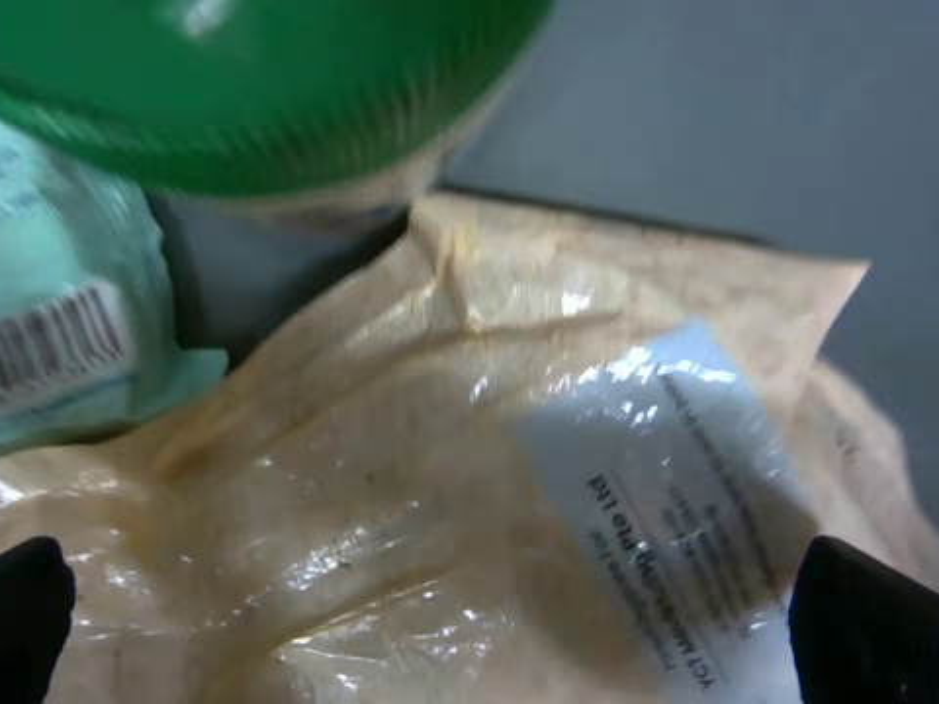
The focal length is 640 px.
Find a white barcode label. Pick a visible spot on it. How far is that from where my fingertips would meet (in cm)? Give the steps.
Where the fingertips would meet: pixel (387, 578), depth ≈ 9.5 cm
White barcode label: pixel (53, 349), depth ≈ 10.5 cm
Forward = object depth - fingertip depth = 10.5 - 9.5 = 1.0 cm
Right of the fingertips ≈ -5.5 cm
Down from the fingertips ≈ -3.4 cm
Straight-line distance = √(forward² + right² + down²) = √(1.0² + (-5.5)² + (-3.4)²) = 6.5 cm
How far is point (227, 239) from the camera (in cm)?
12.5
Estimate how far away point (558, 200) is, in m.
0.124
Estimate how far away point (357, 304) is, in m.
0.109
